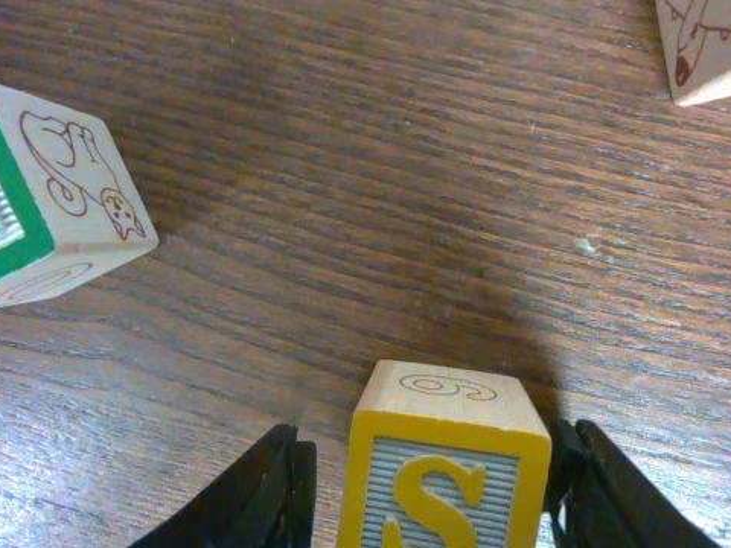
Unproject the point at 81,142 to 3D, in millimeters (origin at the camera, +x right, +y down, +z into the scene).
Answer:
(-55, -26, 100)

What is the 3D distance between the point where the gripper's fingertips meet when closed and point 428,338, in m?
0.03

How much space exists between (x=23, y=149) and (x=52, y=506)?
0.09 meters

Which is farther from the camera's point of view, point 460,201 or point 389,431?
point 460,201

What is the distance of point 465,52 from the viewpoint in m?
0.10

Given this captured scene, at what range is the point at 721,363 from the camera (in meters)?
0.10

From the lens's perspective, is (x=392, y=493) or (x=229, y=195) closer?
(x=392, y=493)

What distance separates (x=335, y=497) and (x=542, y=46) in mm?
105

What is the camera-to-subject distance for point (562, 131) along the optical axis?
0.10m

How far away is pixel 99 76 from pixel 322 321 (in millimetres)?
73

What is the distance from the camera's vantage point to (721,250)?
9.6 centimetres

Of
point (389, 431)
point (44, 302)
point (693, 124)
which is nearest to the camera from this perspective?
point (389, 431)

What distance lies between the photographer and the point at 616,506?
0.204 feet

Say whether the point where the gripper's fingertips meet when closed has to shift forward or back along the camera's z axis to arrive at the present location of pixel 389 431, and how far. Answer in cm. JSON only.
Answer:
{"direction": "back", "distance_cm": 2.1}

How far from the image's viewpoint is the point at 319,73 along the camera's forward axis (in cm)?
10.6

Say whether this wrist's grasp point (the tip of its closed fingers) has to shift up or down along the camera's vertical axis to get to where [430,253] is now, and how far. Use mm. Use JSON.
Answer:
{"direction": "up", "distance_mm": 39}

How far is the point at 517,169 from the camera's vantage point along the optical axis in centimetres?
10.1

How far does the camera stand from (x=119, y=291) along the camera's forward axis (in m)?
0.12

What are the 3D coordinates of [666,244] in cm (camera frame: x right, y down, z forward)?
(6.2, -0.6, 9.8)

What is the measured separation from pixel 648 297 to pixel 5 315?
0.14m

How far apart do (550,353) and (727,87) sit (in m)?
0.06

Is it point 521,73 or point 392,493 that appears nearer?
point 392,493

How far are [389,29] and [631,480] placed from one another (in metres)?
0.09

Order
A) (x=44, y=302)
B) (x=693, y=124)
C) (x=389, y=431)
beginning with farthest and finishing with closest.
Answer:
(x=44, y=302)
(x=693, y=124)
(x=389, y=431)

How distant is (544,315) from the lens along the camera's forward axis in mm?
102

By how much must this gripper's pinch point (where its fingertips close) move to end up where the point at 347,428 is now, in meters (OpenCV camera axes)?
(-0.010, 0.000, 0.015)

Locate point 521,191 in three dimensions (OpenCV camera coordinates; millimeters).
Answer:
(33, -17, 101)
